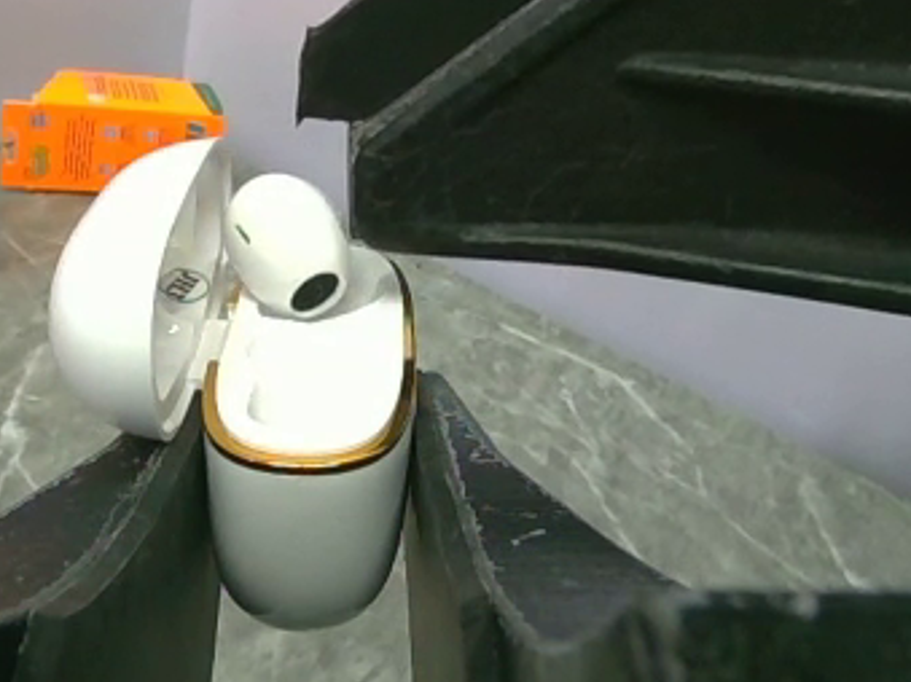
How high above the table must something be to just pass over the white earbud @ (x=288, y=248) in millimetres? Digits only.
320
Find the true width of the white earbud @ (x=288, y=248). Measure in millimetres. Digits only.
15
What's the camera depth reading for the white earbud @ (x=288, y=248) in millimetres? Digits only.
126
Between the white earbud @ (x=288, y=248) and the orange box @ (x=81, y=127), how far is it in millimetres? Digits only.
677
